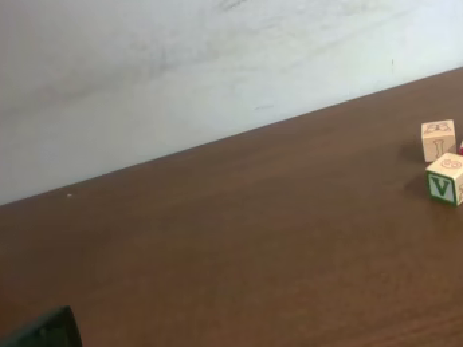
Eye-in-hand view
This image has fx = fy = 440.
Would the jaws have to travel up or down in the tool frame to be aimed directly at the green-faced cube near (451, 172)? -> down
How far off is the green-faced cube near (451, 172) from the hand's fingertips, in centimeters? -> 29.5 cm
